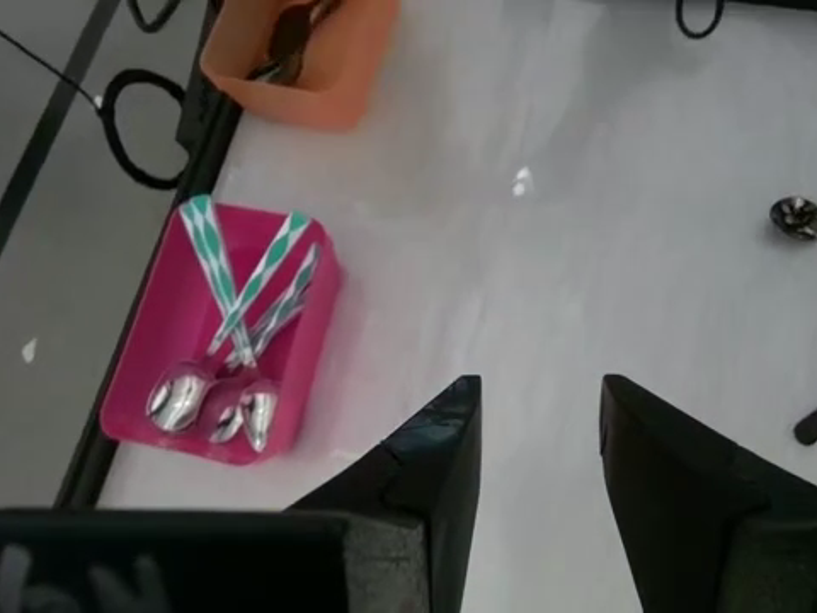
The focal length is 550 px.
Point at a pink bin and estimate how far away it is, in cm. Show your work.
Pixel: (298, 360)
Edge pixels: (189, 453), (260, 211)
Span in pixels = √((260 − 189)² + (453 − 211)²) = 252 px
True span ≈ 19.0 cm
Depth = focal length × true span ÷ span in pixels = 550 × 19.0 ÷ 252 = 41.5 cm
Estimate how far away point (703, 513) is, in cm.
6.6
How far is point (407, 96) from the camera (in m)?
0.517
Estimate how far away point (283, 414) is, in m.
0.404
